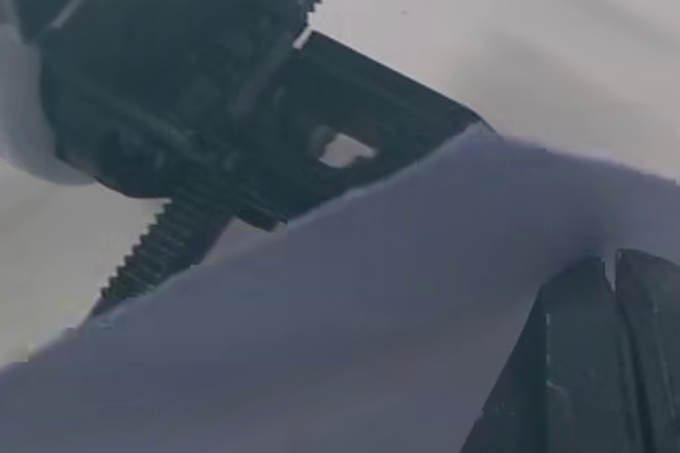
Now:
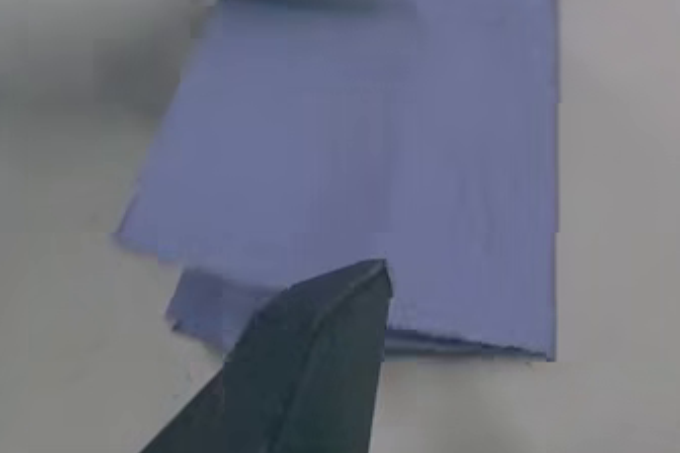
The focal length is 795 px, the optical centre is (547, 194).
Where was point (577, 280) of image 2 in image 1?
hidden
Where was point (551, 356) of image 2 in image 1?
hidden
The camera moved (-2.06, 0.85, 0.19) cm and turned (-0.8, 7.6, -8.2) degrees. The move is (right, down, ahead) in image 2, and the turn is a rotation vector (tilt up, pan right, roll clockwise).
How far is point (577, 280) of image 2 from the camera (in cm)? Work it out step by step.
Match in image 1: hidden, so can't triangulate
Depth by eye ≈ 15.7 cm
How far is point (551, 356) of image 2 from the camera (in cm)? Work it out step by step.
Match in image 1: hidden, so can't triangulate
Depth by eye ≈ 14.6 cm
